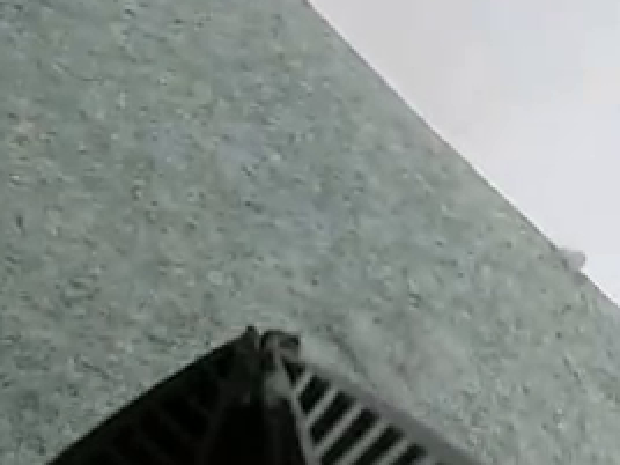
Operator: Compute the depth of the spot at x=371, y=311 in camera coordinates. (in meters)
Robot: Around 0.355 m.
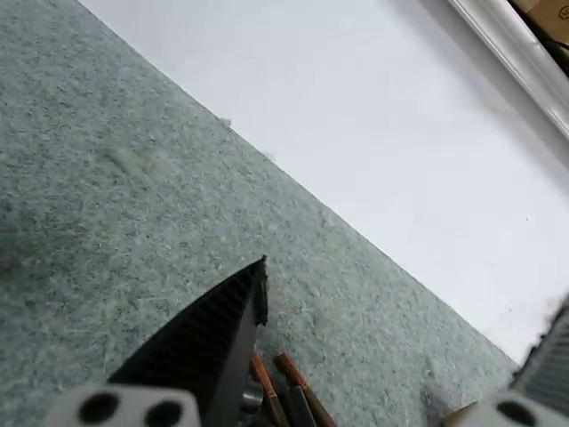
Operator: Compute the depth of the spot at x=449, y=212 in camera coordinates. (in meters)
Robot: Around 0.488 m.
